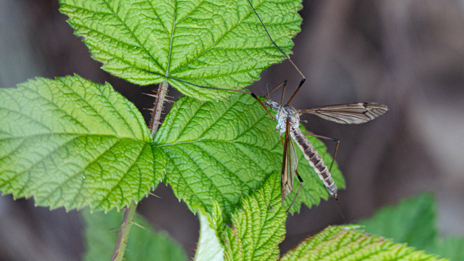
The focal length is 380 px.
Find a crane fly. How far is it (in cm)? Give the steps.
Position in the image: (306, 147)
Edge pixels: (282, 165), (374, 102)
Apparent span = sqrt((374 - 282)^2 + (165 - 102)^2) = 112 px
True span ≈ 2.6 cm
Distance = focal length * true span / apparent span = 380 * 2.6 / 112 = 8.8 cm
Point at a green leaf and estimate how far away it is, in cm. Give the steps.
Position in the image: (227, 154)
Edge pixels: (156, 136), (342, 183)
Apparent span = sqrt((342 - 156)^2 + (183 - 136)^2) = 192 px
True span ≈ 3.8 cm
Distance = focal length * true span / apparent span = 380 * 3.8 / 192 = 7.5 cm
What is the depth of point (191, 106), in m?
0.075
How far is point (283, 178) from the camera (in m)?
0.074
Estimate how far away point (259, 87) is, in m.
0.117
